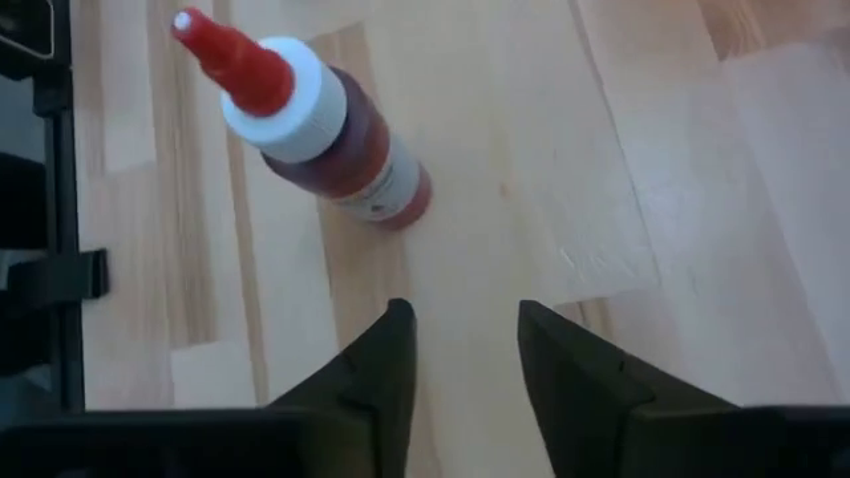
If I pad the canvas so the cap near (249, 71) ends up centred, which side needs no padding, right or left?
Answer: right
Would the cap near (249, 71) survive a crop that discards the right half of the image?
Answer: yes
